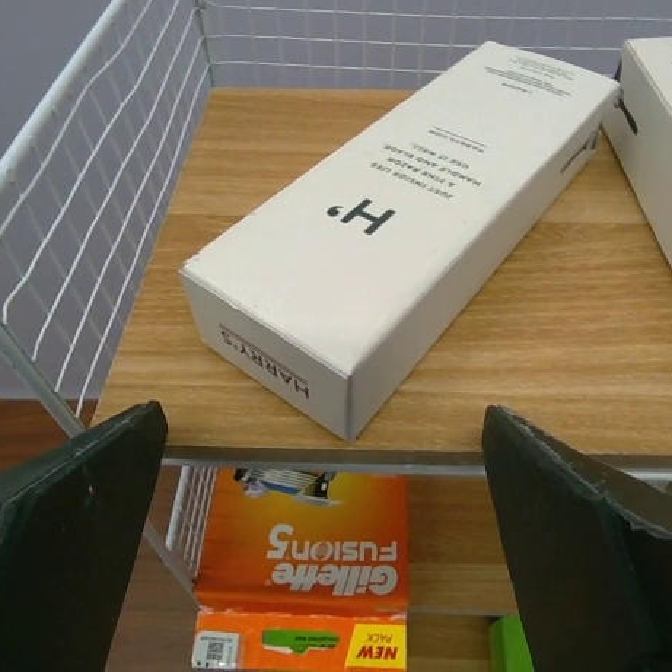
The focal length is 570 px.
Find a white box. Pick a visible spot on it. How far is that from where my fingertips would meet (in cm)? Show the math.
Where the fingertips would meet: at (321, 421), depth ≈ 14.8 cm
White box: at (325, 293), depth ≈ 13.9 cm
Forward = object depth - fingertip depth = 13.9 - 14.8 = -0.9 cm
Right of the fingertips ≈ 0.1 cm
Down from the fingertips ≈ -3.2 cm
Total distance = √(forward² + right² + down²) = √((-0.9)² + 0.1² + (-3.2)²) = 3.3 cm
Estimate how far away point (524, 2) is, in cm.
24.1
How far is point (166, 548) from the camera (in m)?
0.224
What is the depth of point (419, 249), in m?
0.148
